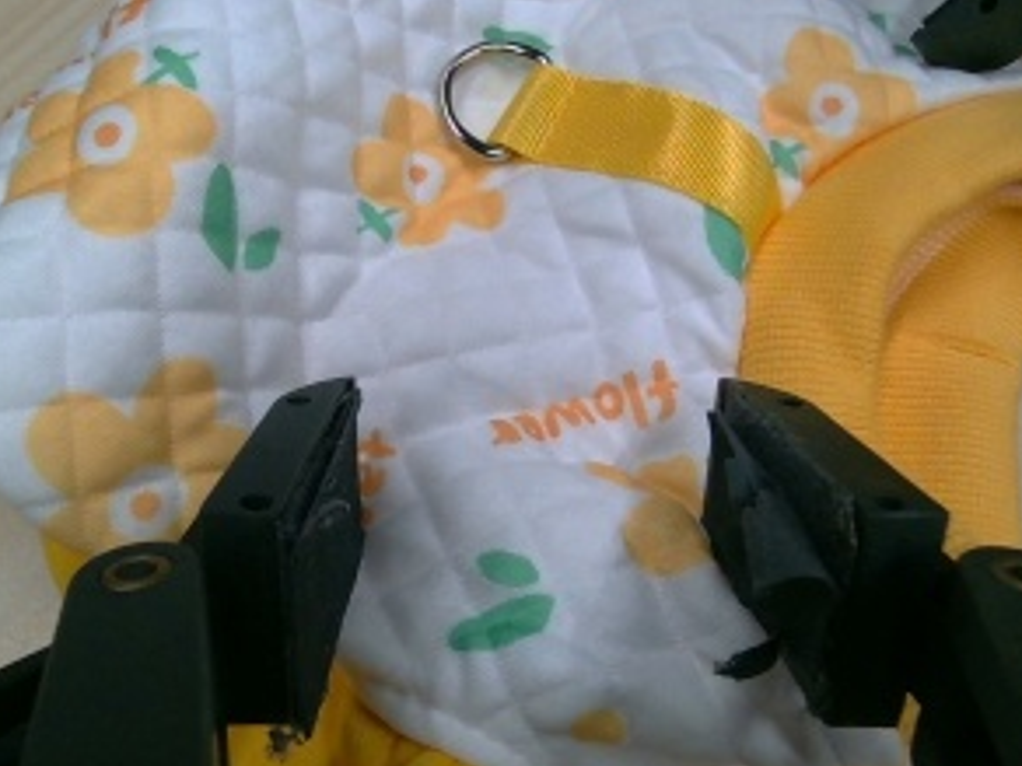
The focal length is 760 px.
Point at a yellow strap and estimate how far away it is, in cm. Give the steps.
Position in the image: (624, 131)
Edges: (519, 93), (779, 195)
Size in the image = sqrt((779 - 519)**2 + (195 - 93)**2) = 279 px
True size ~ 4.3 cm
Depth = focal length * true size / size in the image = 760 * 4.3 / 279 = 11.7 cm
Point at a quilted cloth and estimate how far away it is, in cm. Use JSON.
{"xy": [218, 236], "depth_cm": 9.8}
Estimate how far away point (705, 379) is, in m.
0.100
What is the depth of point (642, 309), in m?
0.102
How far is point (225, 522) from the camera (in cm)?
6.8
